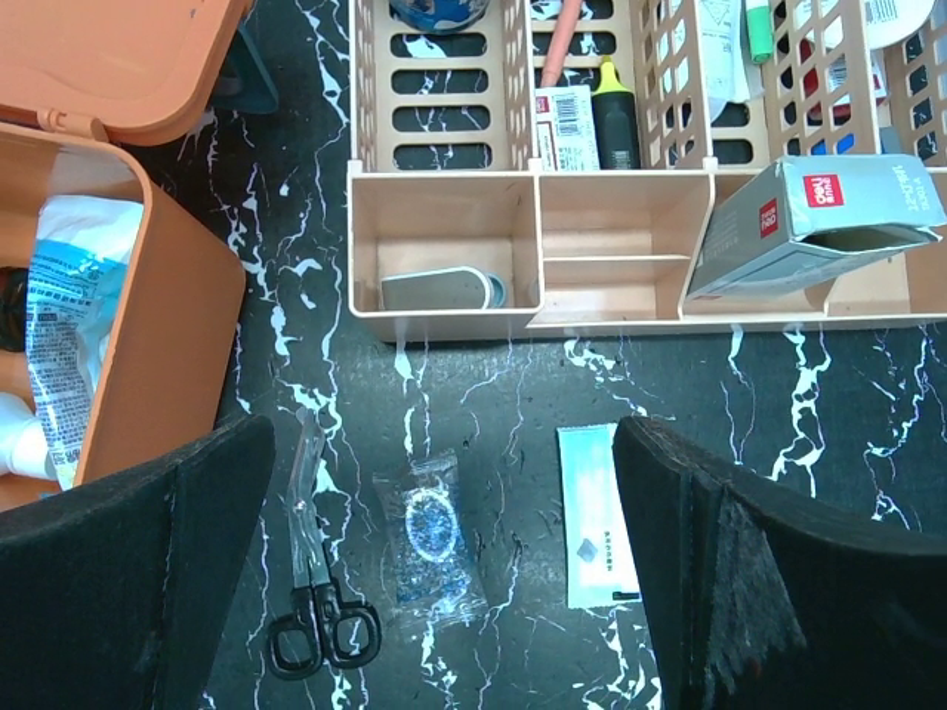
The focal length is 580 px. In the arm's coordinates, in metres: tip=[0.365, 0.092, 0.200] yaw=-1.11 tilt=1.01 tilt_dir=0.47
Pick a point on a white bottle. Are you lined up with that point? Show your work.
White bottle: at (24, 451)
Where the gripper would land if lowered vertically: (453, 431)
Offset right in the picture ≈ -0.208 m
Offset up in the picture ≈ -0.010 m
Picture right, in the arm's axes = (cos(yaw), sin(yaw)) = (cos(-1.11), sin(-1.11)) = (0.445, -0.896)
Picture up, in the arm's axes = (-sin(yaw), cos(yaw)) = (0.896, 0.445)
Move = offset right × picture right + offset up × picture up = -0.208 × (0.445, -0.896) + (-0.010) × (0.896, 0.445) = (-0.102, 0.182) m
Target = tip + move = (0.365, 0.092) + (-0.102, 0.182) = (0.263, 0.274) m
Length of the move = √((-0.102)² + 0.182²) = 0.209 m
Lined up (within 0.02 m)? 0.209 ≥ 0.02, so no
